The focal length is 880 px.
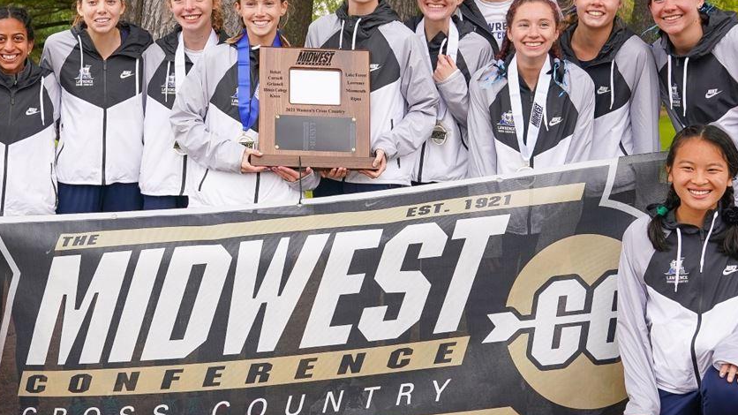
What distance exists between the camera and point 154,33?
18.4ft

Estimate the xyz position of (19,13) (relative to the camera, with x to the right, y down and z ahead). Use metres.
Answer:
(-1.74, -0.97, 4.29)

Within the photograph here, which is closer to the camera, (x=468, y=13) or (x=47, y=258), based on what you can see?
(x=47, y=258)

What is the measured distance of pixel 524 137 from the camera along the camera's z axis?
435cm

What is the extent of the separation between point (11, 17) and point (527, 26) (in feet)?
8.14

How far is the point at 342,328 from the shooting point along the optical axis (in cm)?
409

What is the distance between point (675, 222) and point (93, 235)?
8.47ft

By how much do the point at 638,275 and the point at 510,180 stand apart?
73 cm

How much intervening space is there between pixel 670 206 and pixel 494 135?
919mm

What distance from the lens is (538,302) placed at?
4234 mm

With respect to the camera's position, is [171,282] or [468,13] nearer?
[171,282]

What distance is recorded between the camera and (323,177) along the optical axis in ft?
15.3

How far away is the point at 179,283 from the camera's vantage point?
4.05 m

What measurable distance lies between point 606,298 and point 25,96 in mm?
3015

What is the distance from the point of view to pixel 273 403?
408 centimetres

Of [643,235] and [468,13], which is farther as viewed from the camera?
[468,13]

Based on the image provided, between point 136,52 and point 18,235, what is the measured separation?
3.85ft

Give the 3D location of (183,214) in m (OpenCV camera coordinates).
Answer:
(-0.87, 0.03, 4.07)

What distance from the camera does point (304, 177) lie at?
4.41 meters

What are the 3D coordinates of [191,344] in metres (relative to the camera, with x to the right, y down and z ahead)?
(-0.83, 0.64, 4.05)

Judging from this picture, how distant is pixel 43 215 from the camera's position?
13.2 feet
